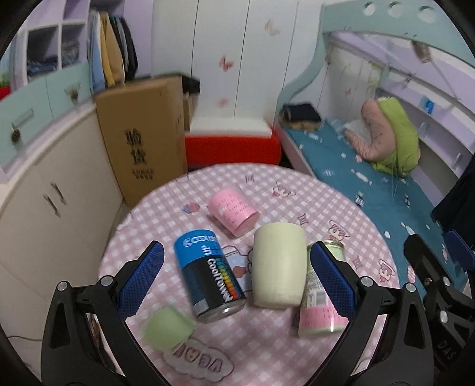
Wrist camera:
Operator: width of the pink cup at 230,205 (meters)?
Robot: In reality, the pink cup at 230,205 is 0.06 m wide.
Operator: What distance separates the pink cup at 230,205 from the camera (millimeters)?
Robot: Relative to the camera, the pink cup at 230,205 sits at a depth of 283 mm.
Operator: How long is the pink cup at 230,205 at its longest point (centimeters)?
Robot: The span of the pink cup at 230,205 along its longest direction is 8 cm.
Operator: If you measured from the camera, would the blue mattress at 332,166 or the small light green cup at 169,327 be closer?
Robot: For the blue mattress at 332,166 versus the small light green cup at 169,327, closer to the camera is the small light green cup.
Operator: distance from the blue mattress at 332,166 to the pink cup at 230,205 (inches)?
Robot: A string stretched from the blue mattress at 332,166 to the pink cup at 230,205 would measure 39 in.
